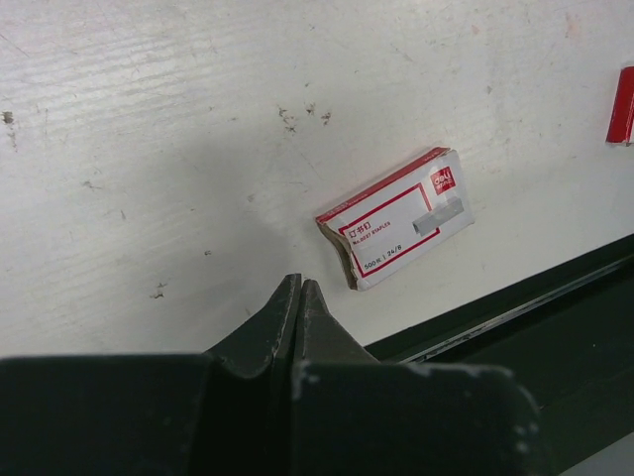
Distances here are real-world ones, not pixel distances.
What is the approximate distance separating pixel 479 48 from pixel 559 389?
8.58 inches

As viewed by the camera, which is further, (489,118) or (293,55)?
(489,118)

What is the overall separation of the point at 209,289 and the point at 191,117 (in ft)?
0.230

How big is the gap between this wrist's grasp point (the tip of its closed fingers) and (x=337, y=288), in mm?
39

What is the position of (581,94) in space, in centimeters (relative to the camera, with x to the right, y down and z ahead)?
(13.6, -7.5, 19.7)

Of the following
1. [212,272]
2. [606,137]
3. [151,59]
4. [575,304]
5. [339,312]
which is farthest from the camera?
[575,304]

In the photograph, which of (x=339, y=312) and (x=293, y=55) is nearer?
(x=293, y=55)

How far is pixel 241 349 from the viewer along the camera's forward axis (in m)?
0.080

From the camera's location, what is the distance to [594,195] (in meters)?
0.218

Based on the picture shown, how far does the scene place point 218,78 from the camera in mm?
146

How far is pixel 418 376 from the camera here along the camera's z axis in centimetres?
3.2

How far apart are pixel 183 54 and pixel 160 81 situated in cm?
1.3

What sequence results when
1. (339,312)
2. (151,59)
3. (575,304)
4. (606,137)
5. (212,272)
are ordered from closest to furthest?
1. (151,59)
2. (212,272)
3. (339,312)
4. (606,137)
5. (575,304)

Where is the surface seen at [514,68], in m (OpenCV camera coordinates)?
(0.094, -0.082, 0.182)

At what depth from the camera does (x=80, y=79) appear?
0.134 m

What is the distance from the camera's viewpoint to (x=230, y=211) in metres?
0.161

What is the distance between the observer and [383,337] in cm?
20.1

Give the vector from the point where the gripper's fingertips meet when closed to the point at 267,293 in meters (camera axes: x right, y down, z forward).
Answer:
(-0.016, 0.006, 0.026)

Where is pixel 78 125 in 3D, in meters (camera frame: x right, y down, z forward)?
(-0.084, -0.042, 0.137)

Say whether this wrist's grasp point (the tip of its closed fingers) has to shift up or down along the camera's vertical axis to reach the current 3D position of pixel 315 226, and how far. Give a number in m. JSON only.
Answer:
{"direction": "up", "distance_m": 0.024}

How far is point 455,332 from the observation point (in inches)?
8.67

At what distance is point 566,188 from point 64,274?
0.245m

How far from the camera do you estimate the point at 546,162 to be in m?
0.202

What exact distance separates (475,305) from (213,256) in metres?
0.146

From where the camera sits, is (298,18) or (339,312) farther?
(339,312)

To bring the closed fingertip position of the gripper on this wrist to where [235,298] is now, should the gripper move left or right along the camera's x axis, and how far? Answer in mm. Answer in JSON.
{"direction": "left", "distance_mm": 30}

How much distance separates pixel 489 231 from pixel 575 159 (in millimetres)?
62
